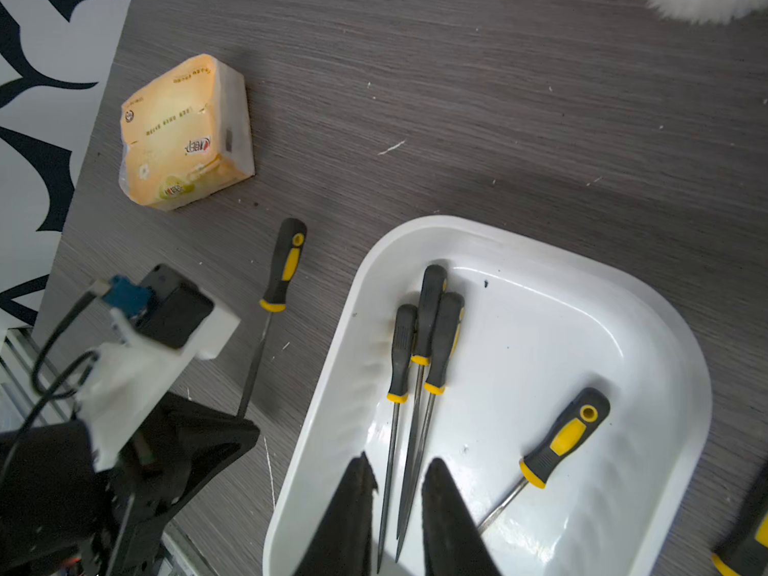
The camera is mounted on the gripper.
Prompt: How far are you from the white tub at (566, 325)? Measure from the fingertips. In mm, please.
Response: Approx. 147 mm.

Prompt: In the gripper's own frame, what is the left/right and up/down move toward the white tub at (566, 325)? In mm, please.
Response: Right: 95 mm / down: 27 mm.

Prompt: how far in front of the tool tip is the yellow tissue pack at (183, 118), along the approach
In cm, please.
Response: Approx. 26.8 cm.

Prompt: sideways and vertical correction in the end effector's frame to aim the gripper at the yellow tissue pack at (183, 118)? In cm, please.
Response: Left: 19.7 cm / up: 7.0 cm.

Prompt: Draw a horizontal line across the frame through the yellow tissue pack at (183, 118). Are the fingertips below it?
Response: Yes.

